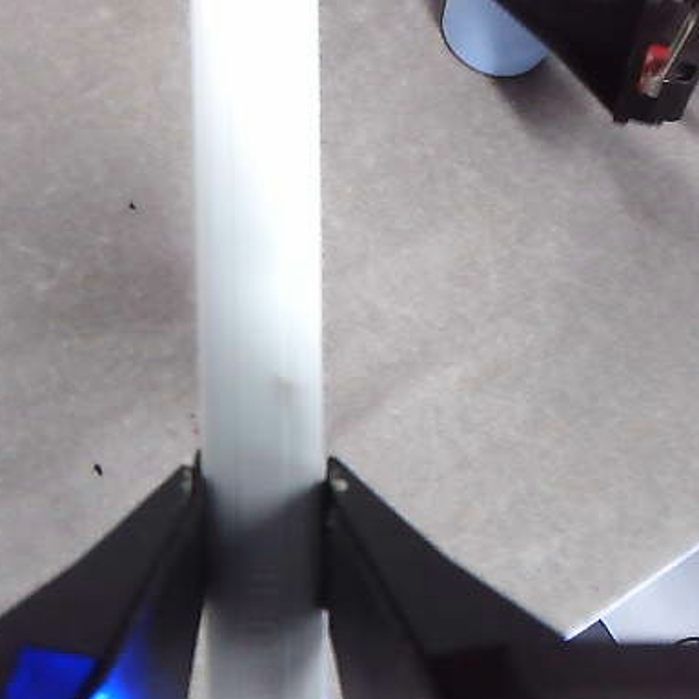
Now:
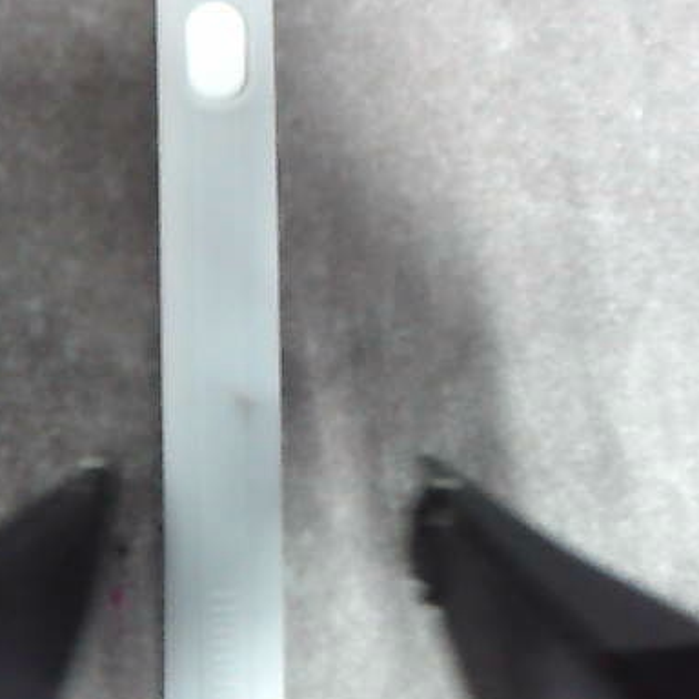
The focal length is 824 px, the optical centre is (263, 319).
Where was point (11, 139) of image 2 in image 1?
[95, 291]
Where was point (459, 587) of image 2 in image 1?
on the gripper
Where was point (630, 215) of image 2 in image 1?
[348, 217]
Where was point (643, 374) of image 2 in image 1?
[377, 277]
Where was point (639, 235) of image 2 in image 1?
[355, 223]
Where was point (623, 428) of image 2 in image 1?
[376, 301]
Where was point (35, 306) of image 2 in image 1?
[127, 345]
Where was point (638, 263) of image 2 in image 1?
[359, 234]
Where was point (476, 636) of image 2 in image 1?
on the gripper
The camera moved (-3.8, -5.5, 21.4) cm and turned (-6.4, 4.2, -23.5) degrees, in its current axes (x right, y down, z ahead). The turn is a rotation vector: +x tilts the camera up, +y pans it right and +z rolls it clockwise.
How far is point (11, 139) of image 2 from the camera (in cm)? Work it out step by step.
In image 1: (95, 291)
Lens distortion: small
Without the rotation = (95, 291) rotated by (6.4, -4.2, 23.5) degrees = (75, 120)
Disparity in x = 75 - 11 = 64 px
Pixels from centre = 75 - 263 = -188 px
Depth = (focal length × move right - pixels from centre × move ahead) / disparity = (824 × (-3.8) - (-188) × 21.4) / 64 = (-3131.2 - (-4023.2)) / 64 = 892 / 64 = 13.9 cm
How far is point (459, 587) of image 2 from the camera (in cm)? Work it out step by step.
In image 1: it moves with the camera, so can't triangulate
Depth ≈ 11.1 cm
